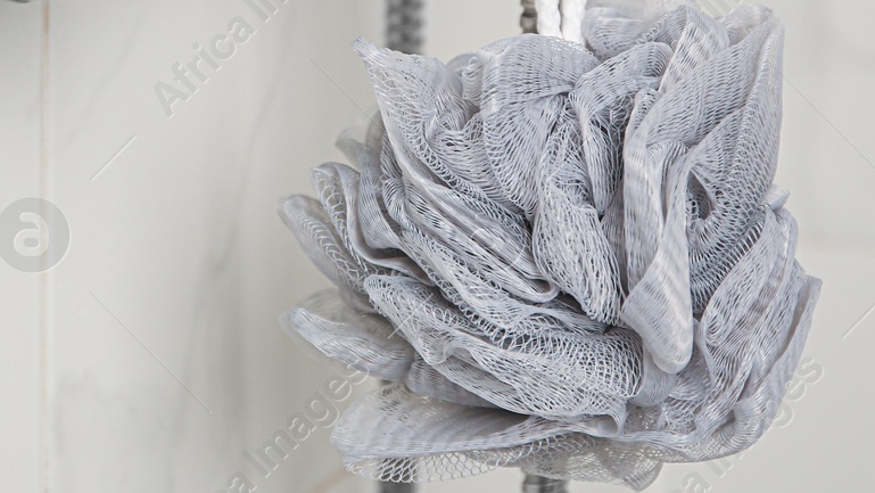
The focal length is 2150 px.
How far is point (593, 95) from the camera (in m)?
0.521
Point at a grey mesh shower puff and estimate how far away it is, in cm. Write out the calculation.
Pixel: (566, 245)
Opposite edges: (336, 445), (779, 44)
Apparent span = sqrt((779 - 336)^2 + (445 - 44)^2) = 598 px
Physical span ≈ 14.6 cm
Depth = focal length * physical span / apparent span = 2150 * 14.6 / 598 = 52.5 cm
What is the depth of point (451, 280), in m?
0.515
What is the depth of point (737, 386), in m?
0.520
